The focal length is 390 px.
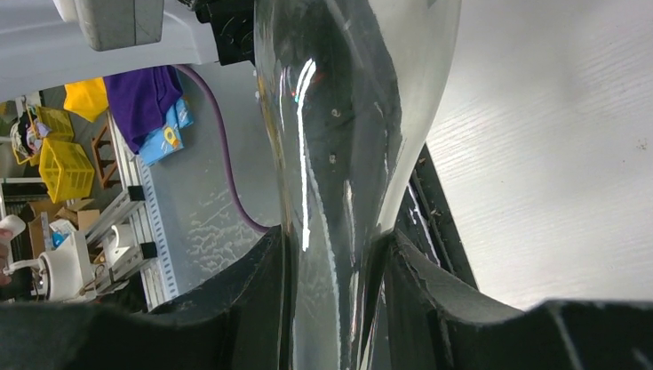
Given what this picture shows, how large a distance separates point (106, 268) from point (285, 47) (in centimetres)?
82.4

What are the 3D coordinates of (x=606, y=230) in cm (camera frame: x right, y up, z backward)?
(19.6, -3.2, -26.0)

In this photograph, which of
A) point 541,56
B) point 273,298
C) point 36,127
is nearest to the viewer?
point 273,298

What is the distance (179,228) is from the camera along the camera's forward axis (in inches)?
24.82

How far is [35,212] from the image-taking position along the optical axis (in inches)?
117.81

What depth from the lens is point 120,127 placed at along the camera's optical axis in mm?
628

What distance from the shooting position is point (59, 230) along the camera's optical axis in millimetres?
2540

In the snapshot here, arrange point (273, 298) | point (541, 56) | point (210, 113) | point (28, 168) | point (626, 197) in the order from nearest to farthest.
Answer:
1. point (273, 298)
2. point (626, 197)
3. point (541, 56)
4. point (210, 113)
5. point (28, 168)

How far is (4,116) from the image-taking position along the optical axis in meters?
3.983

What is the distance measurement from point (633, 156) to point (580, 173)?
0.106 feet

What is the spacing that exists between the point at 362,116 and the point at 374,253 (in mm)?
44

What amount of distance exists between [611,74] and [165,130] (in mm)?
562

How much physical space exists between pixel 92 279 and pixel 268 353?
2.866ft

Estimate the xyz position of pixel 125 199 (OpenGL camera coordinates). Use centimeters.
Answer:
(-36.3, -2.7, -70.5)

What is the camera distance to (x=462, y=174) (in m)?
0.327

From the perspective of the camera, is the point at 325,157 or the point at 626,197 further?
the point at 626,197

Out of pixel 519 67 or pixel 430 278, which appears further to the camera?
pixel 519 67

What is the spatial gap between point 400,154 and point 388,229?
0.026 meters

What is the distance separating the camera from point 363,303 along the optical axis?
0.124m

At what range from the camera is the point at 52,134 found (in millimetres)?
3083

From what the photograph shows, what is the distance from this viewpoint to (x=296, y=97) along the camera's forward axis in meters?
0.118

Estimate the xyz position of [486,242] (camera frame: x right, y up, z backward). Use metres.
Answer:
(0.134, -0.048, -0.315)
